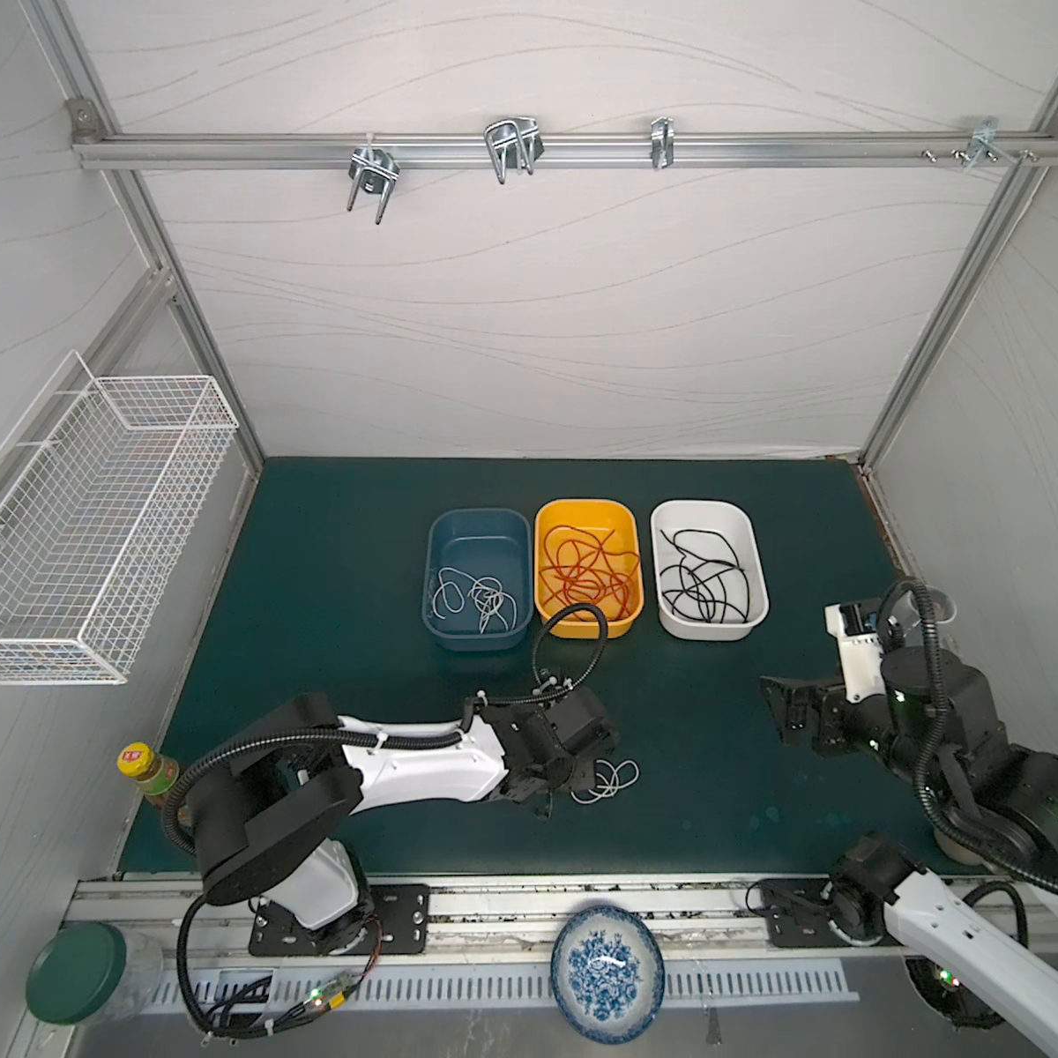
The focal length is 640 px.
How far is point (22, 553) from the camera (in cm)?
66.0
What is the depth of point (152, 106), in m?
0.801
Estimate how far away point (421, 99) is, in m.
0.793
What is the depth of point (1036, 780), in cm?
46.3
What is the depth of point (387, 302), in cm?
101.5
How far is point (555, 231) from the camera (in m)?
0.922
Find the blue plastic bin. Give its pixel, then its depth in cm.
(480, 563), 108.2 cm
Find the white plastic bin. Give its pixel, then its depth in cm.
(711, 584), 104.8 cm
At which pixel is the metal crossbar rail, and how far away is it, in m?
(89, 152), 0.786 m
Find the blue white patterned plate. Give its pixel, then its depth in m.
(607, 975), 0.710 m
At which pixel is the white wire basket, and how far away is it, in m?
(51, 568), 0.686 m
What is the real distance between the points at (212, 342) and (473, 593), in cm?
59.2
